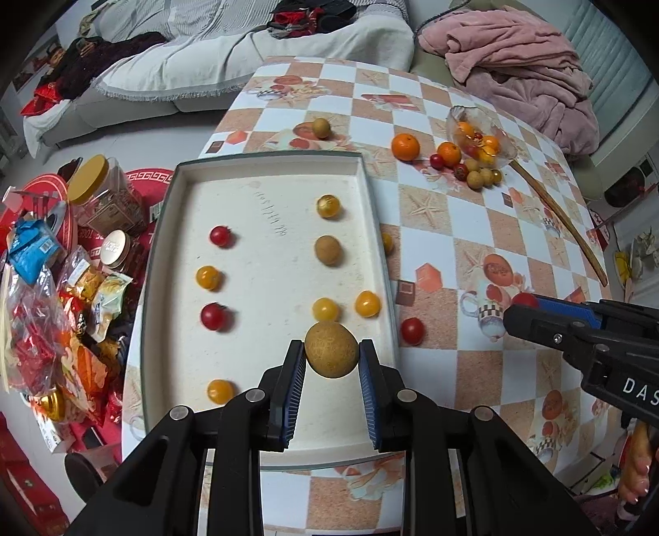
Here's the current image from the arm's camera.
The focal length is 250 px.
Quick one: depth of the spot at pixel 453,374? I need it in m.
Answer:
It's 0.218 metres away.
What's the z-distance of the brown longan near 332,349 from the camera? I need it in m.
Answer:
Its depth is about 0.107 metres.
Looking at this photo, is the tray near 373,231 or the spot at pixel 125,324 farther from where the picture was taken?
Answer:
The spot at pixel 125,324 is the more distant one.
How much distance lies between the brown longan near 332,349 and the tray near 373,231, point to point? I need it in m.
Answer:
The distance is about 0.148 metres.
